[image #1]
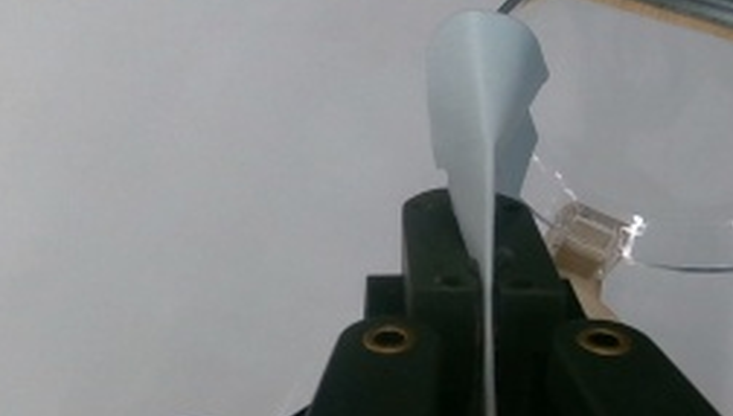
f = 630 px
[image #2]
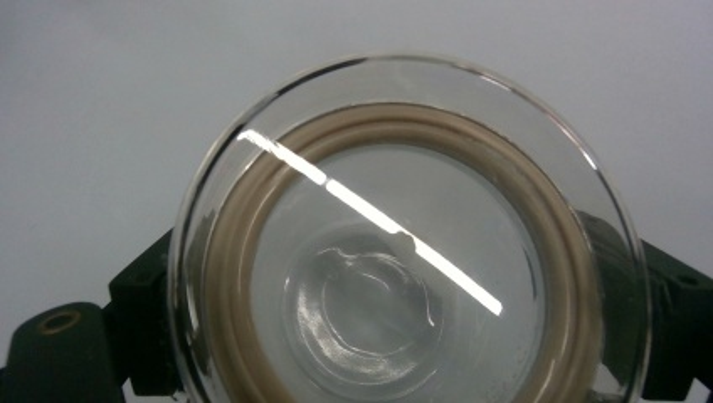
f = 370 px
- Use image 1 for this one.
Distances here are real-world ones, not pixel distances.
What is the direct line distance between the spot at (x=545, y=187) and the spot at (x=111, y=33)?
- roughly 25.5cm
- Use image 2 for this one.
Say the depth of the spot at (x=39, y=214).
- roughly 18.7cm
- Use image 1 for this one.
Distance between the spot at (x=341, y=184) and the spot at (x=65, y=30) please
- roughly 16.2cm
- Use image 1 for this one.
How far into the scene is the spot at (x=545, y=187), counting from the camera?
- roughly 15.3cm
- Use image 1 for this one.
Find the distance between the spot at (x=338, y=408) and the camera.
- roughly 6.5cm
